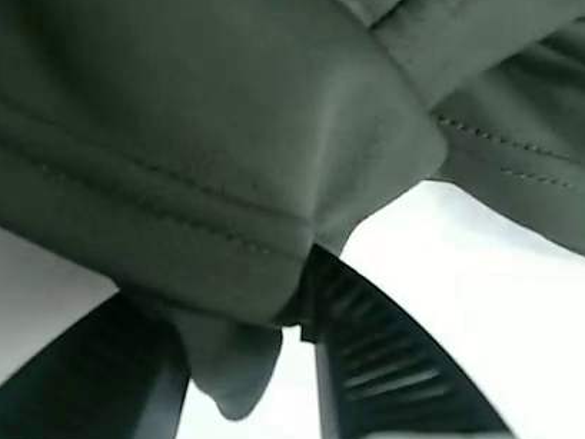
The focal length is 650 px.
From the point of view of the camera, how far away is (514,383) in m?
0.169

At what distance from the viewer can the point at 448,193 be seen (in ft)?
0.526

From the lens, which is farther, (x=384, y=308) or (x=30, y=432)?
(x=384, y=308)

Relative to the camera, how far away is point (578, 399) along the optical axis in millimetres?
176

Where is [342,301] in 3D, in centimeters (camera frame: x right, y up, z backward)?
(0.8, -1.4, -11.3)

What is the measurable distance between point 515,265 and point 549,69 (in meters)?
0.049

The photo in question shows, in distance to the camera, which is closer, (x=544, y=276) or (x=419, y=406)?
(x=419, y=406)

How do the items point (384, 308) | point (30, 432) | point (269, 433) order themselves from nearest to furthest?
point (30, 432), point (384, 308), point (269, 433)

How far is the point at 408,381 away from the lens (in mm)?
95

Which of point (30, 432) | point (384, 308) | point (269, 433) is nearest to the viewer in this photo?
point (30, 432)

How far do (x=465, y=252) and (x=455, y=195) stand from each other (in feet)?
0.047

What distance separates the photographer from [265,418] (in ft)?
0.476

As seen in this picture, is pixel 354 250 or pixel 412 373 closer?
pixel 412 373

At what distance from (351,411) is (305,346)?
2.30 inches

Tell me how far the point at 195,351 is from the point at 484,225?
8.4cm

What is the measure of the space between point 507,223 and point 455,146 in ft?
0.101

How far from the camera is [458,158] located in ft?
0.494

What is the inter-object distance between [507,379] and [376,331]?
7.7 cm

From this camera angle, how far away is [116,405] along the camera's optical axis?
9.0 cm

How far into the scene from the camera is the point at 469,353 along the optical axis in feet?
0.539

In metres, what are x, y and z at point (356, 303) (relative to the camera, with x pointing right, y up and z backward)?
(0.011, -0.014, -0.112)

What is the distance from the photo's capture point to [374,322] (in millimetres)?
108

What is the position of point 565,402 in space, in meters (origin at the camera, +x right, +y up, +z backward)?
(0.068, -0.046, -0.175)
